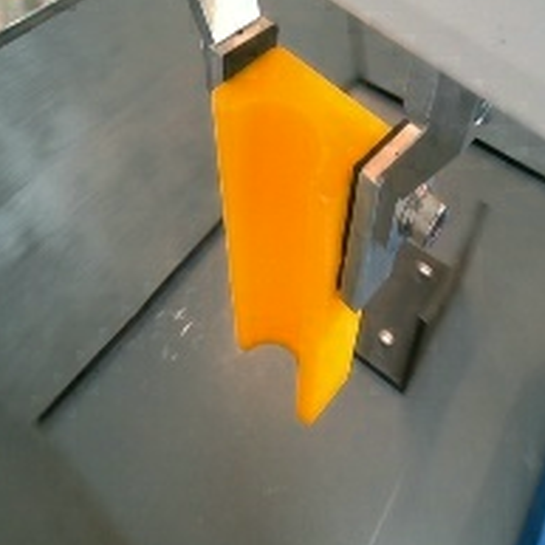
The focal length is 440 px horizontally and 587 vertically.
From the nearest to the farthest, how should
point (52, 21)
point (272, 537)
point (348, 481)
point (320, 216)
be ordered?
point (320, 216)
point (272, 537)
point (348, 481)
point (52, 21)

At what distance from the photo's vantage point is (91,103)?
406mm

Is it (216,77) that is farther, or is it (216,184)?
(216,184)

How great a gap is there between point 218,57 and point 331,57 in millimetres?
492

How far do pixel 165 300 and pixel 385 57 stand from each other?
14.90 inches

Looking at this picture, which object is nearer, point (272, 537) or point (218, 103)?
point (218, 103)

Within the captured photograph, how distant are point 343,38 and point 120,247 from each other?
37.8cm

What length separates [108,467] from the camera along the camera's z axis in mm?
338

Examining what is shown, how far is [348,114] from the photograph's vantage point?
0.127 meters

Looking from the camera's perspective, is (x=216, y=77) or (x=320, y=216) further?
(x=216, y=77)

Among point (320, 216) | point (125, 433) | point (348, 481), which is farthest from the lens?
point (125, 433)

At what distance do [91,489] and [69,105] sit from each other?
0.811 ft

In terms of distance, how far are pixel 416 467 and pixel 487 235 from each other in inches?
8.63

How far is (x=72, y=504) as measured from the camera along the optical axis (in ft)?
0.991

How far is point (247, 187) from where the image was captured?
14.7cm

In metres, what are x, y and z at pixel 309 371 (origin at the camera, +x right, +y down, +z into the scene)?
(0.013, 0.027, 0.157)

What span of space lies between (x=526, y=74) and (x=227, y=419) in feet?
1.057

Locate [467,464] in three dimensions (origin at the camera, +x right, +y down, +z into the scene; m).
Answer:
(0.151, 0.112, 0.336)

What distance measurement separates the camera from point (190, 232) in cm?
44.3

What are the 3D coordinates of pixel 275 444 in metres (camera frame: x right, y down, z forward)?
(0.002, 0.103, 0.346)

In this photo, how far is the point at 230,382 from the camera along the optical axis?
0.376 meters

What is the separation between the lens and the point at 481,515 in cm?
31.5

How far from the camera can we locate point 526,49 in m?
0.065
